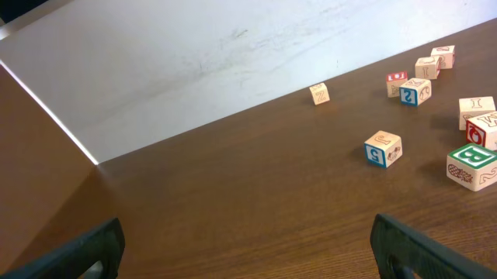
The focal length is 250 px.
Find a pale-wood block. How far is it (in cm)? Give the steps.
Location: (446, 51)
Opposite edges: (443, 46), (443, 68)
Span in pixels = 68 - 46 = 22 px
Actual span ≈ 3.7 cm
Depth = focal length * actual span / span in pixels = 250 * 3.7 / 22 = 42.0 cm
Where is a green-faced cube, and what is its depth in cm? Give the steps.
Location: (471, 161)
Opposite edges: (471, 143), (471, 189)
Span in pixels = 189 - 143 = 46 px
Actual span ≈ 4.6 cm
Depth = focal length * actual span / span in pixels = 250 * 4.6 / 46 = 25.0 cm
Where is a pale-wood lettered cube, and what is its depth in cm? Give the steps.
Location: (384, 143)
Opposite edges: (368, 161), (398, 136)
Span in pixels = sqrt((398 - 368)^2 + (161 - 136)^2) = 39 px
Actual span ≈ 4.7 cm
Depth = focal length * actual span / span in pixels = 250 * 4.7 / 39 = 30.1 cm
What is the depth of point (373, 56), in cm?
56.4
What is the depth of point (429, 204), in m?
0.25
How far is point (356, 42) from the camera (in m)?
0.55
